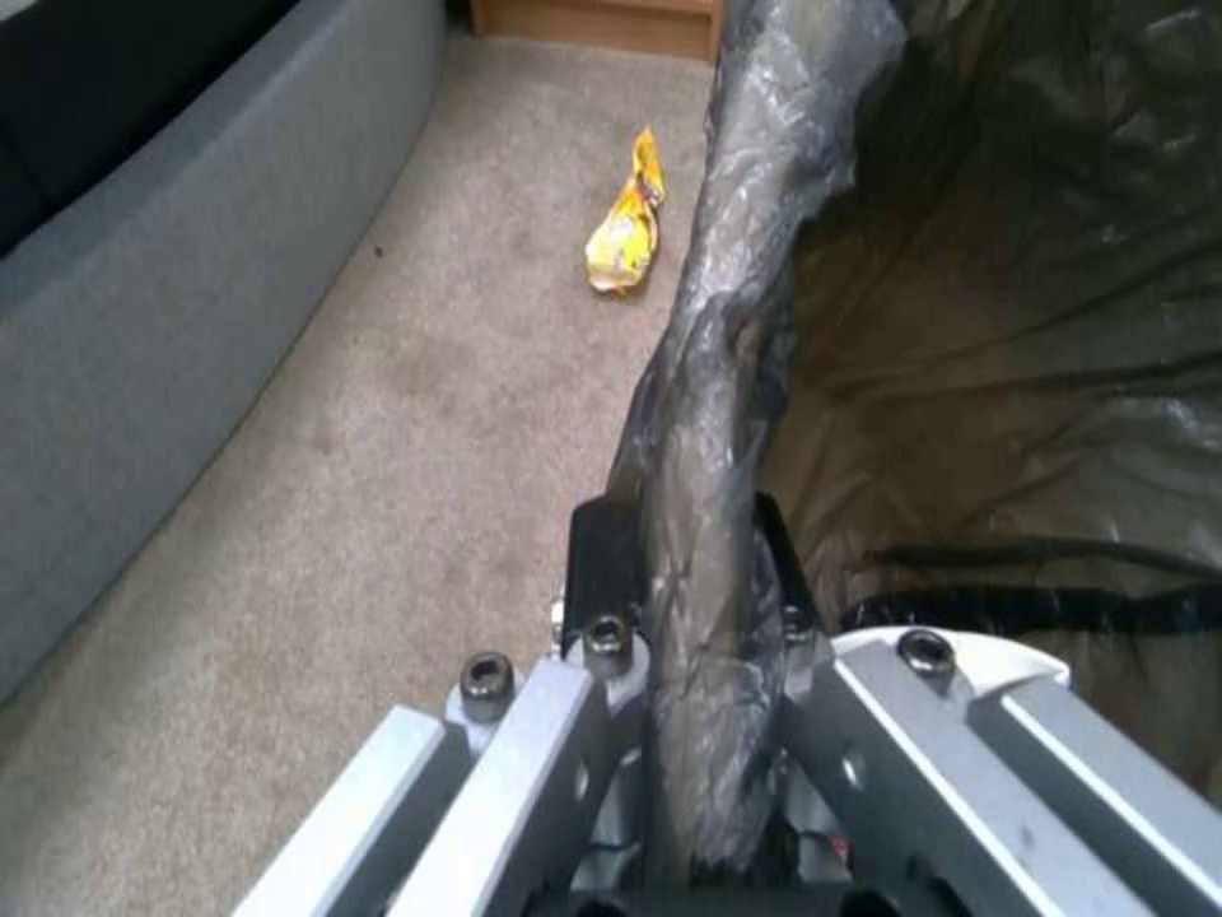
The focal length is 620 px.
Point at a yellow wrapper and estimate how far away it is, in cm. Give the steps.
Position in the image: (621, 246)
Opposite edges: (601, 289), (660, 163)
Size in the image = √((660 - 601)² + (289 - 163)²) = 139 px
Real size ≈ 16.0 cm
Distance from the camera = focal length · real size / size in the image = 620 · 16.0 / 139 = 71.4 cm
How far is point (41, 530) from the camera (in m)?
0.422
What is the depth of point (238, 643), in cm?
48.8
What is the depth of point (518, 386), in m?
0.625
